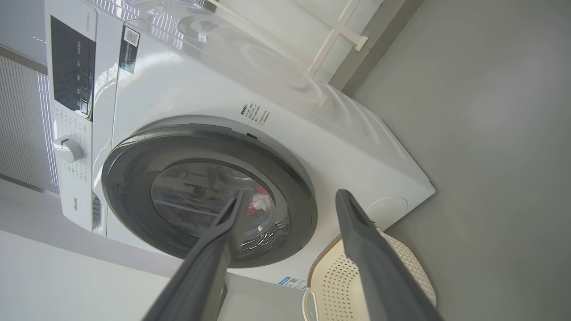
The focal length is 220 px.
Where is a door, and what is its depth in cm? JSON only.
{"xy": [134, 178], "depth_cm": 44.2}
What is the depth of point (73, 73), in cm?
35.7
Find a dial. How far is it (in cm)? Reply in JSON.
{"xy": [67, 150], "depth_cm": 43.1}
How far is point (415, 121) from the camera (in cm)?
67.0
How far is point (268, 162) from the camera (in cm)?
39.2
